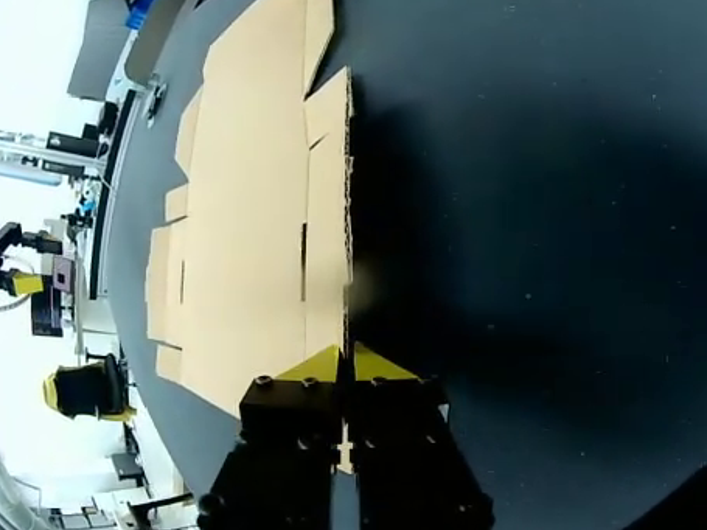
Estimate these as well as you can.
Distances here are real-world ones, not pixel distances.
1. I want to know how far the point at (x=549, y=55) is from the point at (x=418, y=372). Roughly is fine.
~159 mm
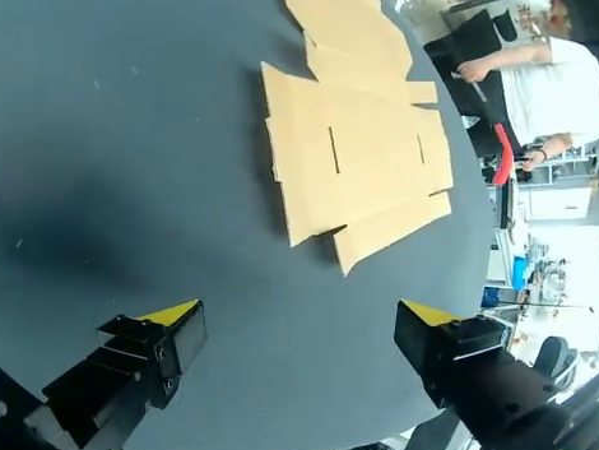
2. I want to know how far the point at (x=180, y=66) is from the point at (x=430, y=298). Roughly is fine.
~437 mm
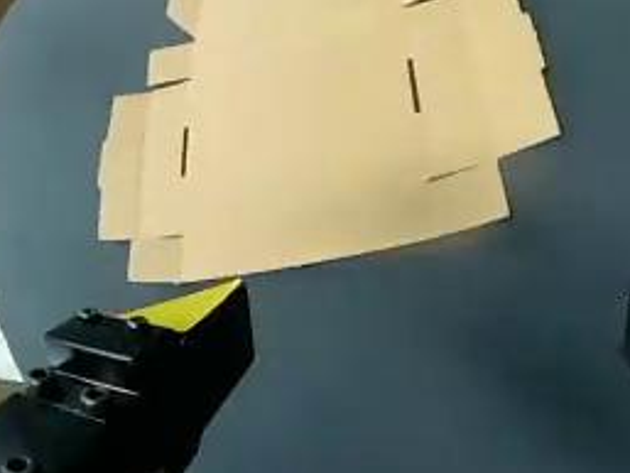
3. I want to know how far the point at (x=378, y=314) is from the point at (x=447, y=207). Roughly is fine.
~77 mm
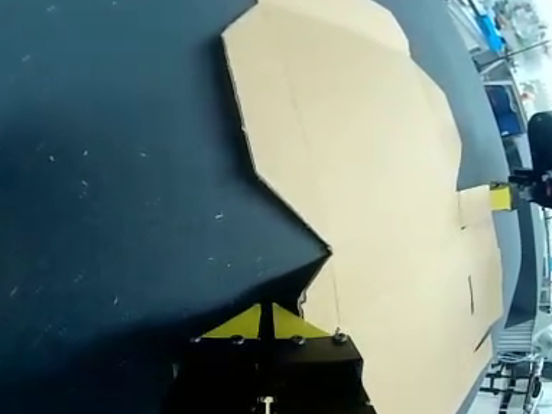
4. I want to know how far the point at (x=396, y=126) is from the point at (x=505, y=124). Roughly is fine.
~4018 mm
